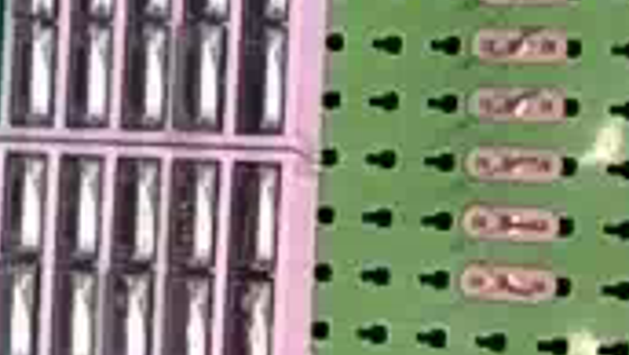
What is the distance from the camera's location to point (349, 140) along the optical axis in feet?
2.25

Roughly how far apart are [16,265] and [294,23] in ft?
0.85

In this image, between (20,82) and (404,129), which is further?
(404,129)

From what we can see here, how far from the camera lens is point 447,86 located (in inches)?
26.61

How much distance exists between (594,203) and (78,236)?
411 millimetres

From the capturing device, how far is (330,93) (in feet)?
2.29

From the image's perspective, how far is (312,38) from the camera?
624 millimetres

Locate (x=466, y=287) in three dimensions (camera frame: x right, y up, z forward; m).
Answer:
(0.126, -0.092, 0.665)

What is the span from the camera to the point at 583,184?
65.9 centimetres

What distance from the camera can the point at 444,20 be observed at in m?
0.68

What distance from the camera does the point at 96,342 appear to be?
1.776ft

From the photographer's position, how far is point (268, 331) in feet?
1.73

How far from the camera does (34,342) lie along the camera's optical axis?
550 millimetres

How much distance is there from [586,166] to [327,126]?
0.719ft

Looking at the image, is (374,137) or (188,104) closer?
(188,104)

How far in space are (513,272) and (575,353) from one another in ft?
0.27

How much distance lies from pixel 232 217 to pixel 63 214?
122mm

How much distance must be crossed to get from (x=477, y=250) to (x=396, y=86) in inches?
6.12

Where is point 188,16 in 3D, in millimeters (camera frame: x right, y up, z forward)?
(-88, 112, 551)

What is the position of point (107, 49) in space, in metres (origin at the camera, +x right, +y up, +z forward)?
(-0.147, 0.090, 0.557)
